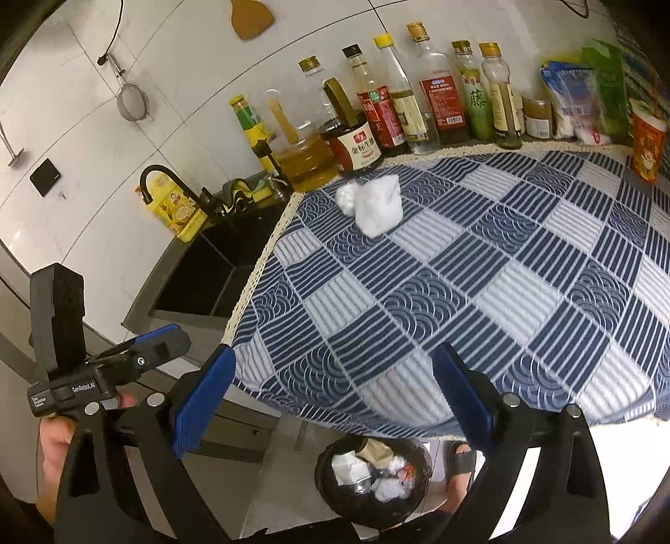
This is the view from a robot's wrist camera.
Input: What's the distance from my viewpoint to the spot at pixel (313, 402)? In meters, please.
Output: 0.262 metres
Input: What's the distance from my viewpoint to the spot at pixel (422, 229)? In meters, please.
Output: 0.327 metres
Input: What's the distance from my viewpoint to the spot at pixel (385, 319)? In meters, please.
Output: 0.273 metres
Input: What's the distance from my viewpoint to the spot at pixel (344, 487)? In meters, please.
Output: 0.460 metres
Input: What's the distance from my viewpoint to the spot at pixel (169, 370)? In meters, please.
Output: 0.710 metres
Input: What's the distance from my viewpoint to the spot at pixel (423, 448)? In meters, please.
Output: 0.441 metres
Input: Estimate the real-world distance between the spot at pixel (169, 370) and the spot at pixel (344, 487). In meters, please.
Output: 0.661 metres
